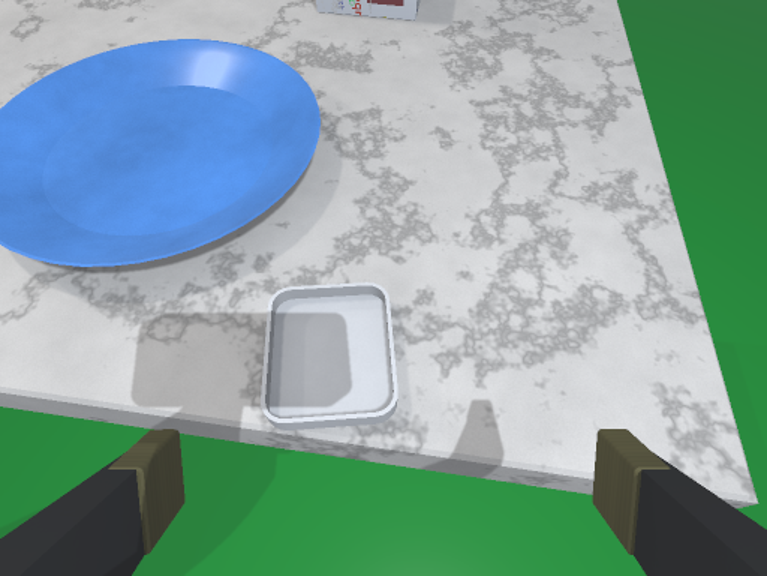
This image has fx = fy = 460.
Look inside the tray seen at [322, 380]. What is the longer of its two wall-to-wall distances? 6.1 centimetres
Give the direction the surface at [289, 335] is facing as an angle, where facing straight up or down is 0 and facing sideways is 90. 0°
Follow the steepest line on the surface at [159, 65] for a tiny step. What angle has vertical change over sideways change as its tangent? 26°
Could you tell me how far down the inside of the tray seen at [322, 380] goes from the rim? 0.8 centimetres
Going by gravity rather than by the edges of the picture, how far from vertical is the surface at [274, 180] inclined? 64°
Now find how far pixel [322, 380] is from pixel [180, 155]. 16.9 centimetres
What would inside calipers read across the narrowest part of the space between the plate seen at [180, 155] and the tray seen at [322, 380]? 3.8 centimetres
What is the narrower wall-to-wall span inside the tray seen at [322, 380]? 5.2 centimetres
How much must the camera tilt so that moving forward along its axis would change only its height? 33°
